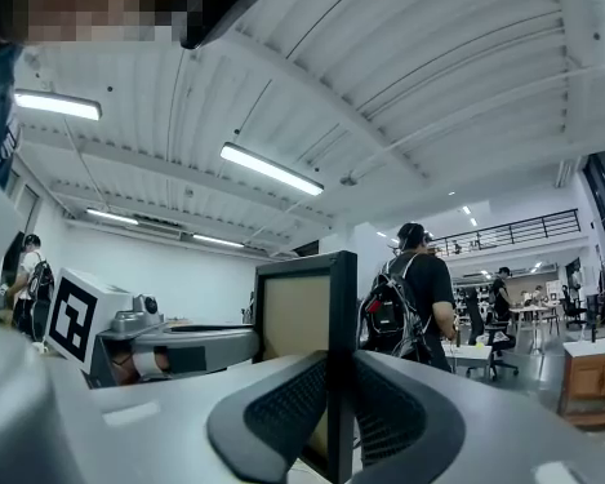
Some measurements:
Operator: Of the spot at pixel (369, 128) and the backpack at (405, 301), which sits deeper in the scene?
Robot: The spot at pixel (369, 128) is more distant.
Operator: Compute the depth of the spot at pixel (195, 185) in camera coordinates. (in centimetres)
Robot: Maybe 272.3 cm.
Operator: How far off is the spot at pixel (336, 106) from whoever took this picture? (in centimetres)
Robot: Its depth is about 139.5 cm.
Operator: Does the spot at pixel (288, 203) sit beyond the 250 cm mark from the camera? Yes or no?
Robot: yes
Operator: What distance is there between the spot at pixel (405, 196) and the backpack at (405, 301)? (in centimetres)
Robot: They're about 213.8 cm apart.
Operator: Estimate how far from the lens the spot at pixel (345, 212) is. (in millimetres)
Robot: Somewhere near 3471 mm.
